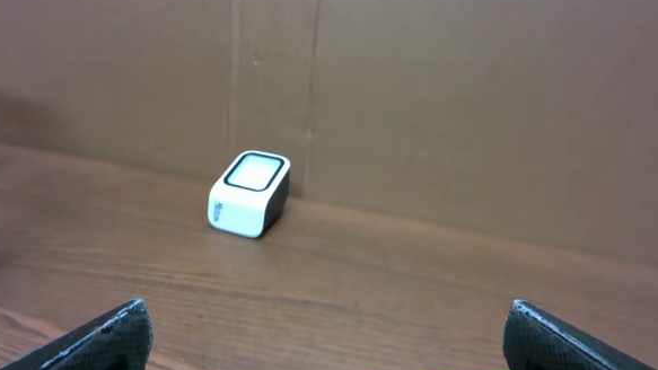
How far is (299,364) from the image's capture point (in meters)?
0.33

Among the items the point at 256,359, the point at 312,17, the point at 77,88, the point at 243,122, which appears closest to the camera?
the point at 256,359

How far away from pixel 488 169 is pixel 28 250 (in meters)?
0.65

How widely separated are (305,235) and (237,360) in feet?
0.79

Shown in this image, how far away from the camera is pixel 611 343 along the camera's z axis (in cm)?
40.1

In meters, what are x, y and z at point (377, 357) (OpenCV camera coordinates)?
(0.047, 0.166, 0.351)

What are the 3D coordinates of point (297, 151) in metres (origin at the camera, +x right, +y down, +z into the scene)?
(-0.056, -0.059, 0.651)

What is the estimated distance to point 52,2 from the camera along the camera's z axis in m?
0.66

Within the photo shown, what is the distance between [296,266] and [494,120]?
0.37 metres

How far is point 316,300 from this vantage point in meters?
0.42

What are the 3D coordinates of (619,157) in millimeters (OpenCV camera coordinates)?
(427, -41, 538)

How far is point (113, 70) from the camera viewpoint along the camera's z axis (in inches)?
26.80

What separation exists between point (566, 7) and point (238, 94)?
1.659ft

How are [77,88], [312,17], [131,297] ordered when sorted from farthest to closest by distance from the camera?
[77,88], [312,17], [131,297]

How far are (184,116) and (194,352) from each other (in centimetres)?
47.0

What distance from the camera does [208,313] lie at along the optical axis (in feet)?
1.25

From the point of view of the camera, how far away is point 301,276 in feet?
1.50

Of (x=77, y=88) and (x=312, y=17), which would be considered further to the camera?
(x=77, y=88)

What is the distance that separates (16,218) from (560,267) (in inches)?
31.01

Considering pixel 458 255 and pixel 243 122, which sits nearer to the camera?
pixel 458 255

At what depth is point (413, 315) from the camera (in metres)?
0.41

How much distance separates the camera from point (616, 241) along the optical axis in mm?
578

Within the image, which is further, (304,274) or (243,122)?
(243,122)
